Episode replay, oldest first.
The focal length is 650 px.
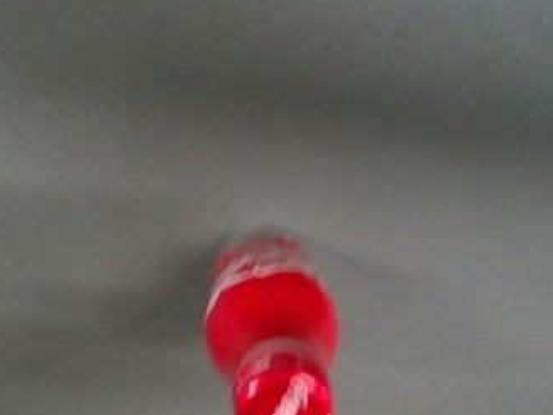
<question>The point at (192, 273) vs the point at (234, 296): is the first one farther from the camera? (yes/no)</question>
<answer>yes</answer>
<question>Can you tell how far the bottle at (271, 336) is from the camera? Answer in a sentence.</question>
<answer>From the viewpoint of this photo, the bottle at (271, 336) is 202 mm away.</answer>
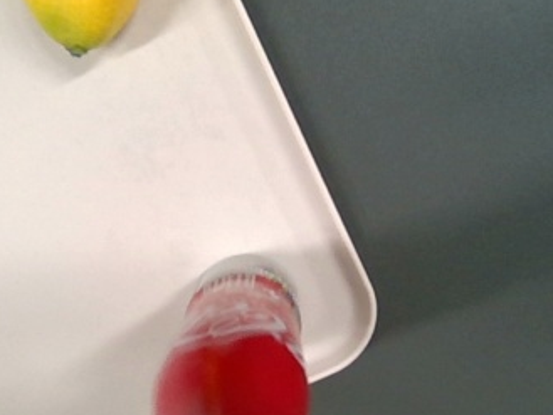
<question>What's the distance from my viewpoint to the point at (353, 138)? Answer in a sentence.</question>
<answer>The point at (353, 138) lies at roughly 299 mm from the camera.</answer>
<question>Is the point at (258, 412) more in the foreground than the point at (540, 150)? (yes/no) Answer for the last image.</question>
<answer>yes</answer>
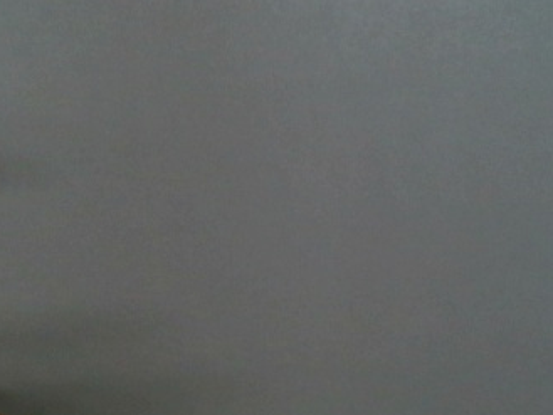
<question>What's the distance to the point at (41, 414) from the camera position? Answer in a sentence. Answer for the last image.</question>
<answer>Looking through the camera, the point at (41, 414) is about 610 mm away.</answer>
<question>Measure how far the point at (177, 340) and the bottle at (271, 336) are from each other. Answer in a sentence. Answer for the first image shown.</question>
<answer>The bottle at (271, 336) lies at a distance from the point at (177, 340) of about 148 mm.</answer>
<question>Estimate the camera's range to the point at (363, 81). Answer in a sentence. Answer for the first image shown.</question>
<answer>Along the camera's viewing axis, the point at (363, 81) is 332 mm out.</answer>
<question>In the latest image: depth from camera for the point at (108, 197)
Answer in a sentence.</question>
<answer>The camera depth at the point at (108, 197) is 585 mm.</answer>
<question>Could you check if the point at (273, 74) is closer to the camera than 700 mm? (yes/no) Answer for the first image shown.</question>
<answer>yes</answer>
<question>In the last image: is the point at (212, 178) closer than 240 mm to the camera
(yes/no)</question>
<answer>no</answer>
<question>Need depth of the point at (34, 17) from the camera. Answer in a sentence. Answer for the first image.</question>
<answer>The point at (34, 17) lies at roughly 318 mm from the camera.</answer>
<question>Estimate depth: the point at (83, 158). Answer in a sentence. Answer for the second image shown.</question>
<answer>The camera is separated from the point at (83, 158) by 294 mm.</answer>
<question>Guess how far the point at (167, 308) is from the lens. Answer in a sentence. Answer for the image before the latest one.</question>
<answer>The distance between the lens and the point at (167, 308) is 308 mm.</answer>
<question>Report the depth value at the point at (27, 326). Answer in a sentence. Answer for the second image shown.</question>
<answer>The camera depth at the point at (27, 326) is 306 mm.</answer>
